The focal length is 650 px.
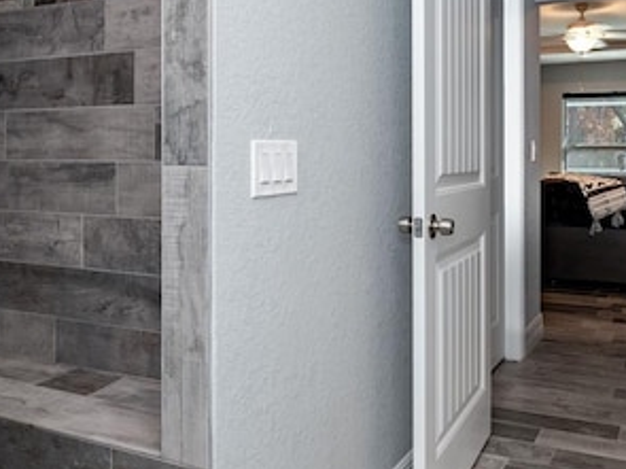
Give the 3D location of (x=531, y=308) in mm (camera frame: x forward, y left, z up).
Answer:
(3757, -1297, -438)

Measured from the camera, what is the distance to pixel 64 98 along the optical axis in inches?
84.6

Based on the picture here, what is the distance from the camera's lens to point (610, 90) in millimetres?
8517

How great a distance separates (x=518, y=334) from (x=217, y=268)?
2.56 meters

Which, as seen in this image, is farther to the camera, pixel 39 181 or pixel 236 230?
pixel 39 181

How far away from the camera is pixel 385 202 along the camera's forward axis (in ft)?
6.74

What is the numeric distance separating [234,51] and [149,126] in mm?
714

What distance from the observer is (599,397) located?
2937 mm

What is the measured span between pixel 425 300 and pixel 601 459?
3.74ft

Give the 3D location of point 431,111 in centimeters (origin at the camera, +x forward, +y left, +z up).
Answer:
(180, -34, 35)

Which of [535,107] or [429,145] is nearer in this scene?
[429,145]

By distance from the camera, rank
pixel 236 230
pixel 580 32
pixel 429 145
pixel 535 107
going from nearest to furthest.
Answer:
pixel 236 230 → pixel 429 145 → pixel 535 107 → pixel 580 32

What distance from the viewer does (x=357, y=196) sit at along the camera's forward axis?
6.19ft

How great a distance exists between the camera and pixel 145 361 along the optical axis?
2078 mm

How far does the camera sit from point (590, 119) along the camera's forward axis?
8.73 m

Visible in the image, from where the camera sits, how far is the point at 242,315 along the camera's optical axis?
1.46 metres

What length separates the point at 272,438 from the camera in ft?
5.16

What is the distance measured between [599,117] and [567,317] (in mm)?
5353

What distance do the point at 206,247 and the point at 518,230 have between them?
2.61 meters

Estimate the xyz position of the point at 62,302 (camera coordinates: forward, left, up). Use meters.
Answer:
(2.23, 0.76, -0.20)

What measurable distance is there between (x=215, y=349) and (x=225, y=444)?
20 centimetres

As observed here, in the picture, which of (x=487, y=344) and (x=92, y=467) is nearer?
(x=92, y=467)

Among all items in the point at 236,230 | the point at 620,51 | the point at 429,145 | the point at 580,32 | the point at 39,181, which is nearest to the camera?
the point at 236,230
